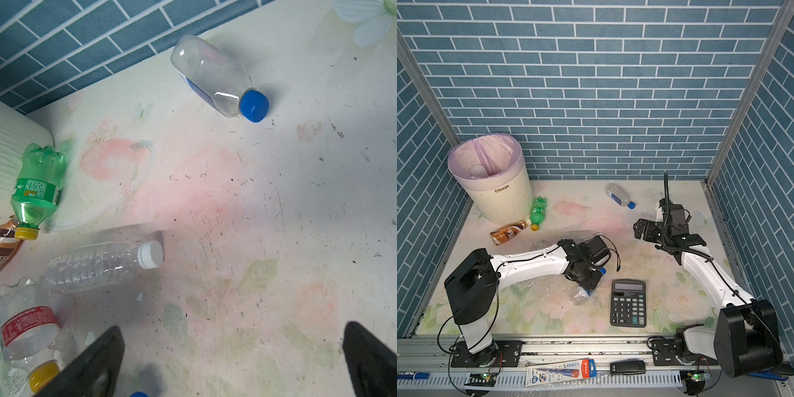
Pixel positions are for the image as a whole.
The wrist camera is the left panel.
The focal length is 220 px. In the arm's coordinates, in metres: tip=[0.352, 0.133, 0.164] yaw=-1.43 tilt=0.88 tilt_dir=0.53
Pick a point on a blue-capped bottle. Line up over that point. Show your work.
Blue-capped bottle: at (217, 79)
Spot straight below the gripper: (292, 308)
Error right in the picture ≈ -0.056 m
Error up in the picture ≈ 0.244 m
Picture right, in the arm's axes = (cos(yaw), sin(yaw)) = (cos(-1.43), sin(-1.43)) = (0.140, -0.990)
Picture up, in the arm's axes = (-sin(yaw), cos(yaw)) = (0.990, 0.140)
Move = error right × picture right + error up × picture up = -0.056 × (0.140, -0.990) + 0.244 × (0.990, 0.140) = (0.234, 0.090) m
Target = tip + move = (0.352, 0.133) + (0.234, 0.090) = (0.586, 0.223) m
Length of the move = √(0.234² + 0.090²) = 0.251 m
Lined up before the move (within 0.02 m)? 0.251 ≥ 0.02, so no
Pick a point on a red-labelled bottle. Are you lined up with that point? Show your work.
Red-labelled bottle: at (26, 333)
Spot straight below the gripper: (292, 308)
Error right in the picture ≈ -0.344 m
Error up in the picture ≈ -0.032 m
Picture right, in the arm's axes = (cos(yaw), sin(yaw)) = (cos(-1.43), sin(-1.43)) = (0.140, -0.990)
Picture up, in the arm's axes = (-sin(yaw), cos(yaw)) = (0.990, 0.140)
Move = error right × picture right + error up × picture up = -0.344 × (0.140, -0.990) + (-0.032) × (0.990, 0.140) = (-0.080, 0.336) m
Target = tip + move = (0.352, 0.133) + (-0.080, 0.336) = (0.272, 0.469) m
Length of the move = √((-0.080)² + 0.336²) = 0.345 m
Lined up (within 0.02 m)? 0.345 ≥ 0.02, so no
